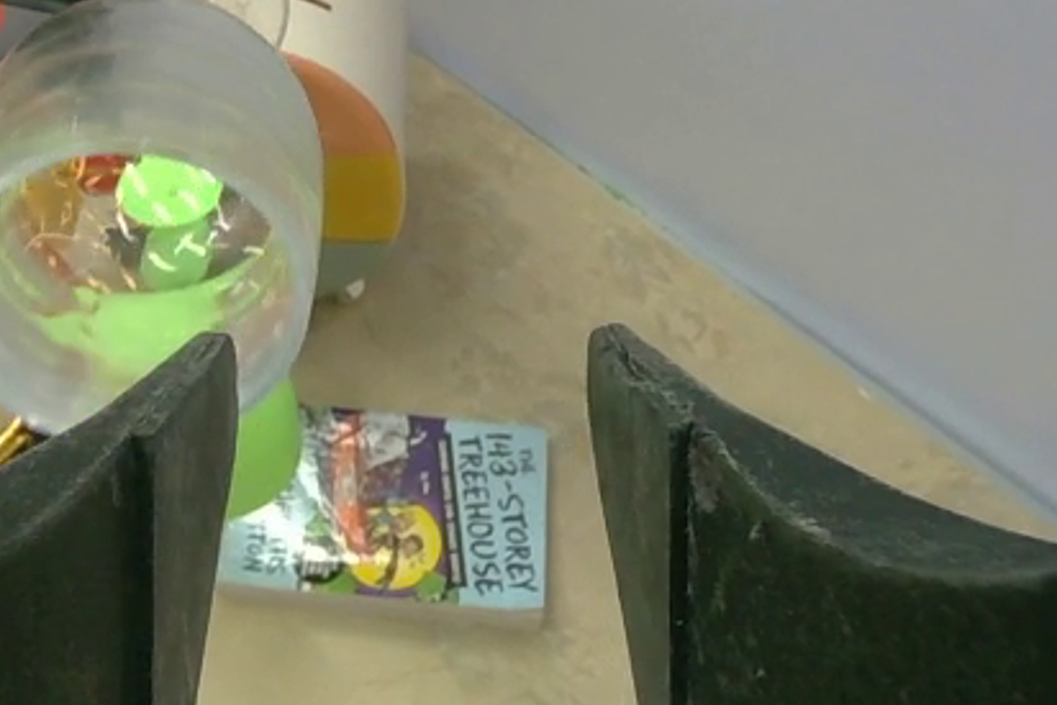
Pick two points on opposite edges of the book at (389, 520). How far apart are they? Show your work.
Actual size ≈ 12.8 cm
Edges: (379, 606), (402, 415)
Size in the image = √((402 − 379)² + (606 − 415)²) = 192 px
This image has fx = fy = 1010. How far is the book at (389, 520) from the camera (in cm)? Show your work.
Depth = focal length × actual size / size in the image = 1010 × 12.8 / 192 = 67.3 cm
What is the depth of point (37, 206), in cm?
18.4
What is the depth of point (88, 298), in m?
0.189
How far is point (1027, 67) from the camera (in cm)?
55.4
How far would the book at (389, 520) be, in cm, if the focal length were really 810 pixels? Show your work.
Depth = focal length × actual size / size in the image = 810 × 12.8 / 192 = 54.0 cm
